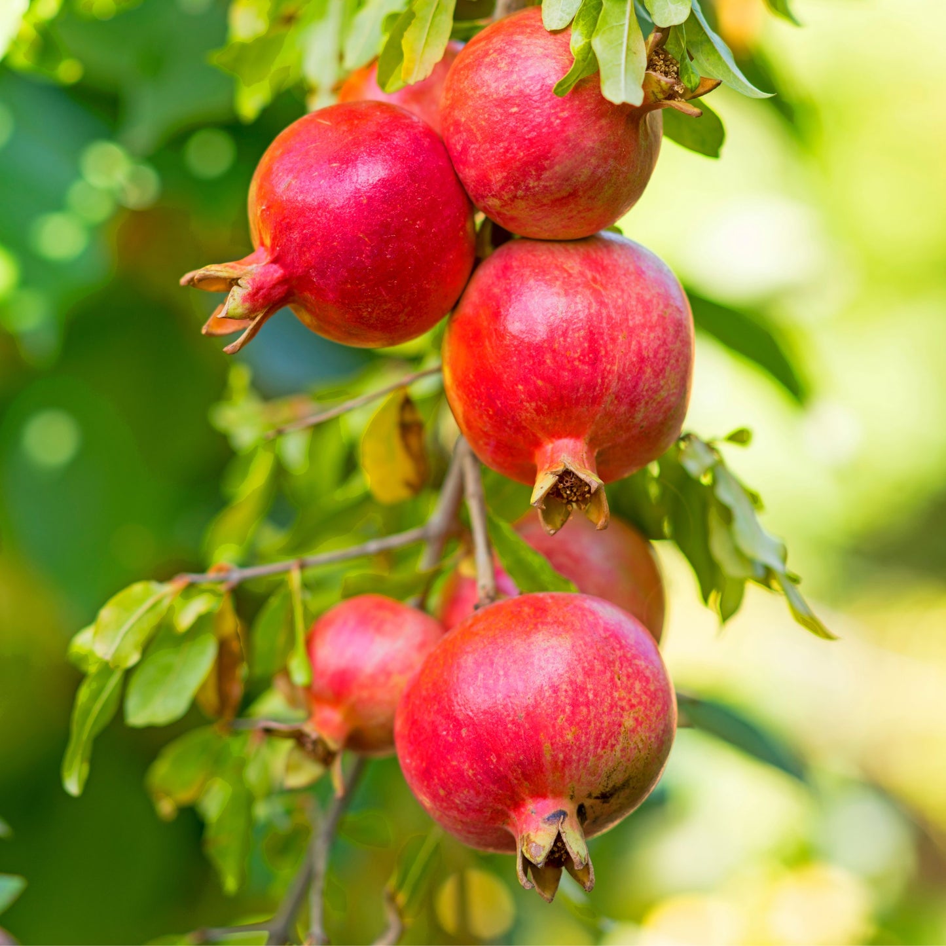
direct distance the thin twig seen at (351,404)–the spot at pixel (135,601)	10 centimeters
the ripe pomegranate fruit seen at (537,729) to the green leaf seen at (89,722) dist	18 centimeters
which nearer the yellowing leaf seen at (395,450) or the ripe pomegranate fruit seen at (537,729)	the ripe pomegranate fruit
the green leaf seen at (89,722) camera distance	52 centimeters
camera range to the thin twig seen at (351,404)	54 centimeters
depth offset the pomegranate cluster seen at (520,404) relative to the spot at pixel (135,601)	-8 centimeters
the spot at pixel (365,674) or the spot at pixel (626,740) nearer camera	the spot at pixel (626,740)
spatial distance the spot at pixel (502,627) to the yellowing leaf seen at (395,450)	14 centimeters
